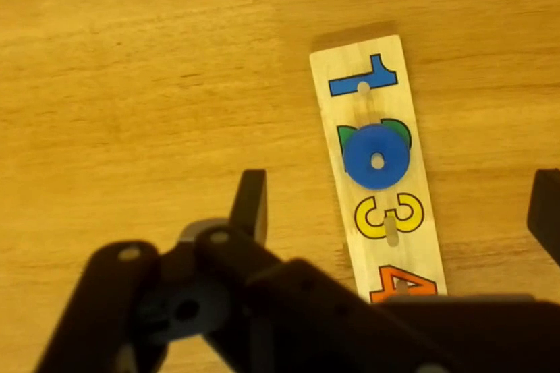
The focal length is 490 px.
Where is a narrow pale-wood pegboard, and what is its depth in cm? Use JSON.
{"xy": [346, 110], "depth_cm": 29.4}
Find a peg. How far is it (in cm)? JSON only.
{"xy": [377, 161], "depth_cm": 28.7}
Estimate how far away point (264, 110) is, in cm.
30.4
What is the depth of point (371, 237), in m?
0.30
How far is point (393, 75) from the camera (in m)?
0.29
